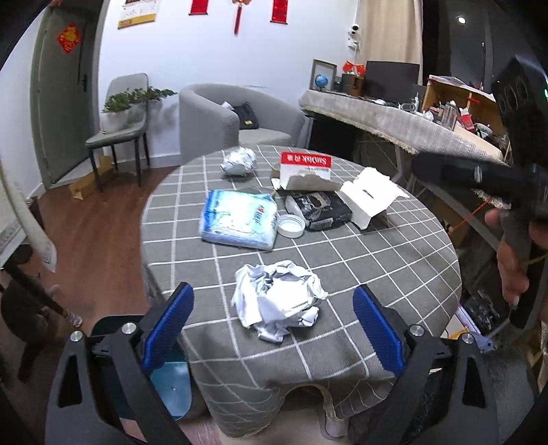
The displacement taking the black pouch at pixel (322, 208) to the white lid at pixel (291, 225), expressed in the camera's left/right, up/down and forward/back, is 1.4 inches to the left, 0.8 inches down and 0.3 inches back.
The blue-white plastic pack lies, in relation to the black pouch, on the left side of it in the image.
